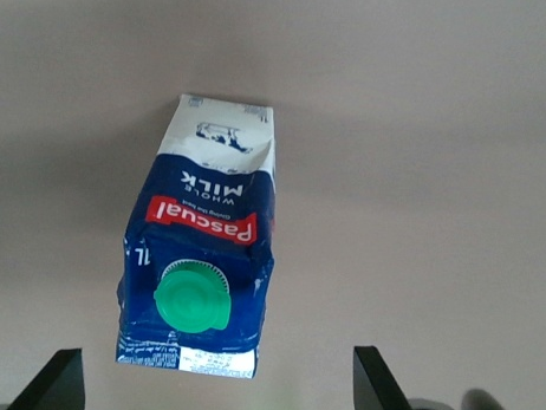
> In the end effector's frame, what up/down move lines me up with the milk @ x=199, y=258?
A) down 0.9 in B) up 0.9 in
B
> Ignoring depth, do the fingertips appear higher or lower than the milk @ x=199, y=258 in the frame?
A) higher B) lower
B
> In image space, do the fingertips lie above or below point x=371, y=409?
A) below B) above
B
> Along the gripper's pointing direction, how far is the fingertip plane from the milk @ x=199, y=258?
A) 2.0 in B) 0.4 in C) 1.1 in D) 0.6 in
A
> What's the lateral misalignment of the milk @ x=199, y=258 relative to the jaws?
left 0.5 in
